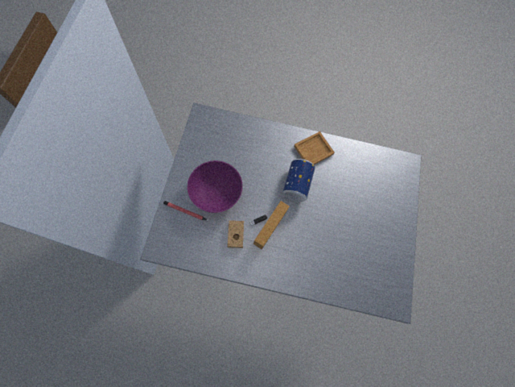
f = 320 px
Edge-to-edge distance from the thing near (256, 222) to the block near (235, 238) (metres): 0.017
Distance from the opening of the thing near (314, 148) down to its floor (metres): 0.008
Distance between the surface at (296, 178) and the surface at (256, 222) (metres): 0.171
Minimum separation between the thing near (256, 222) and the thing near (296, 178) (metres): 0.077
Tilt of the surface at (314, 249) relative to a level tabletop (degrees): 0
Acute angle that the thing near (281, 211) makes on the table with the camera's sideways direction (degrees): 57
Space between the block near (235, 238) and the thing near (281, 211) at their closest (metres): 0.029
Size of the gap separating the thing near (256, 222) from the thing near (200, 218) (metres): 0.120
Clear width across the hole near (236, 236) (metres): 0.018
